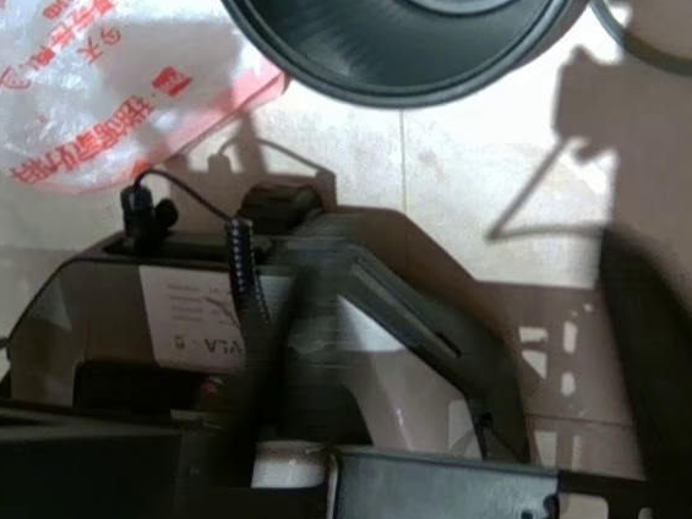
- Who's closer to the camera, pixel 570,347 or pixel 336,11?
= pixel 336,11
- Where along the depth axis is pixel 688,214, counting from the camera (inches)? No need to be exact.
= 29
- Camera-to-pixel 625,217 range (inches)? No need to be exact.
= 30
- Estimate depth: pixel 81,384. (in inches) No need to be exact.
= 29
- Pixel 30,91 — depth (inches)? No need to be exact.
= 33
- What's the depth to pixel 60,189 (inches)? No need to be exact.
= 36
